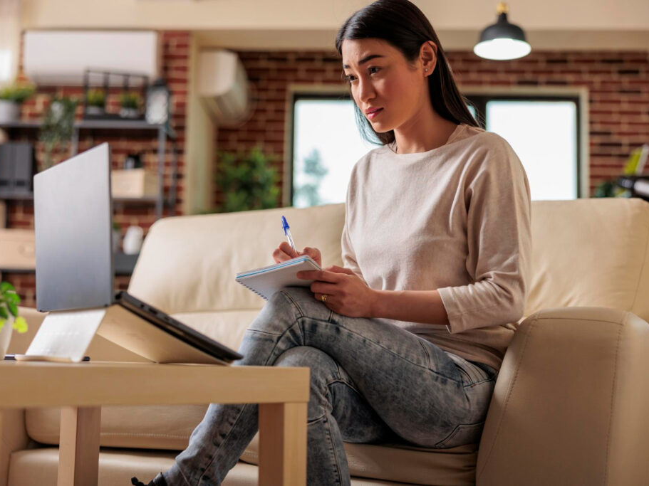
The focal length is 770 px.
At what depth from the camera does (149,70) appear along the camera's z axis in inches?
201

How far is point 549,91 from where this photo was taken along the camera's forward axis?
19.8 ft

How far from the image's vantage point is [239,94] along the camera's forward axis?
5.78 meters

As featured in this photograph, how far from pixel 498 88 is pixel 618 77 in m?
0.92

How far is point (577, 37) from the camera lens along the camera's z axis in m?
5.08

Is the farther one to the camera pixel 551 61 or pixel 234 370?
pixel 551 61

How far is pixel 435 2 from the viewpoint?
491 cm

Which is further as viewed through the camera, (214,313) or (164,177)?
(164,177)

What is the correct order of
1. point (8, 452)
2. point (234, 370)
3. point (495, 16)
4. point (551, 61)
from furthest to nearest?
point (551, 61)
point (495, 16)
point (8, 452)
point (234, 370)

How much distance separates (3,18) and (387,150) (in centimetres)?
427

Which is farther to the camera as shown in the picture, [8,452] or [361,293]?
[8,452]

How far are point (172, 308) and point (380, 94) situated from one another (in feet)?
3.83

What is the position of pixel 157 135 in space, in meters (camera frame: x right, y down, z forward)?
(-1.14, -0.74, 5.27)

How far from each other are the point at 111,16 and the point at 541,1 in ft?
9.17

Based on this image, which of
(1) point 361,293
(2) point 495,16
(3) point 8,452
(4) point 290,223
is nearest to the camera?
(1) point 361,293

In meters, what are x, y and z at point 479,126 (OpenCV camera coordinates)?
(0.33, -0.25, 1.64)

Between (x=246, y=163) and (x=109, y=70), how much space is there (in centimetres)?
140

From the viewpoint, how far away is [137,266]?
8.43ft

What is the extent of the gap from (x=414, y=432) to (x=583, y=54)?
536 centimetres

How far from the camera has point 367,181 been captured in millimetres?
1712

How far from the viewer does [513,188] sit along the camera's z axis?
1412 millimetres

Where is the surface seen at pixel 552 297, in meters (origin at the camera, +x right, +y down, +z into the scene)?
(0.55, 0.13, 1.83)

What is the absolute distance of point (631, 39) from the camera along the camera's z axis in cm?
510
